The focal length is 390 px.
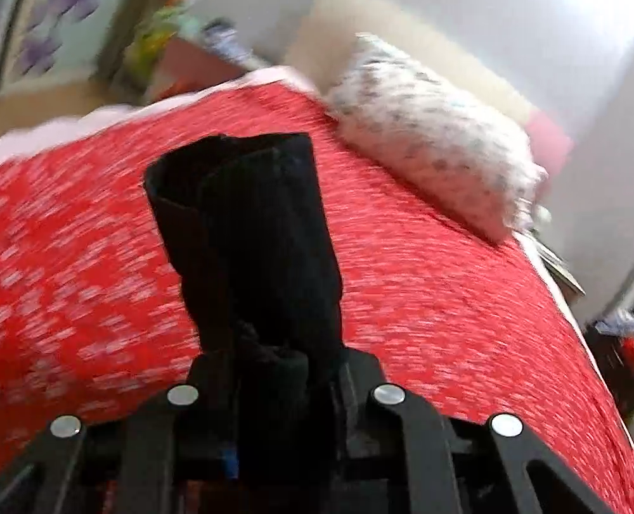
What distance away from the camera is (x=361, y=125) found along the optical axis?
1.187m

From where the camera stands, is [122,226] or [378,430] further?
[122,226]

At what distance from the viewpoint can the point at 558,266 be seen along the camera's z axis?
181.1 cm

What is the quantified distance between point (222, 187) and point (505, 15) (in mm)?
2121

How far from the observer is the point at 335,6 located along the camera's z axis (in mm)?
1581

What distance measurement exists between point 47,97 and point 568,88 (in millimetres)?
2659

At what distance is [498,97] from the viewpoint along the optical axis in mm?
1663

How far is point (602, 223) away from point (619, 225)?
0.144 m

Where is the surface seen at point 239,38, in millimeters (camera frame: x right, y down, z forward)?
(-387, -1128, 1758)

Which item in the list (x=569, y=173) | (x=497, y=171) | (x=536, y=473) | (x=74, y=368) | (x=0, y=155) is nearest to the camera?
(x=536, y=473)

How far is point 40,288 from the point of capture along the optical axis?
0.267 m

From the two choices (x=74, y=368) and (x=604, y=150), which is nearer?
(x=74, y=368)

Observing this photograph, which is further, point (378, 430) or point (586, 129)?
point (586, 129)

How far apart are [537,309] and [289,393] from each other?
114.4 centimetres

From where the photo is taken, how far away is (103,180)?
1.397 ft

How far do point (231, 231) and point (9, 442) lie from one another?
22.4 centimetres

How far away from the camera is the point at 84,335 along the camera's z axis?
0.269 m

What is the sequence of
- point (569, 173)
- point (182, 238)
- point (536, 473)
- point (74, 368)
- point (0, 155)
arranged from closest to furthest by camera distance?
point (536, 473) < point (182, 238) < point (74, 368) < point (0, 155) < point (569, 173)

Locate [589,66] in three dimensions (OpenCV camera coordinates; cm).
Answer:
(152.7, -99.4, 155.2)

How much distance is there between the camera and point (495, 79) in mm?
1642

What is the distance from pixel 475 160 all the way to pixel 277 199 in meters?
1.238

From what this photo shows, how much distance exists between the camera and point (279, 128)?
990 mm

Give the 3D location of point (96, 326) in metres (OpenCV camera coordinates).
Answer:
(-0.181, 0.062, 0.282)
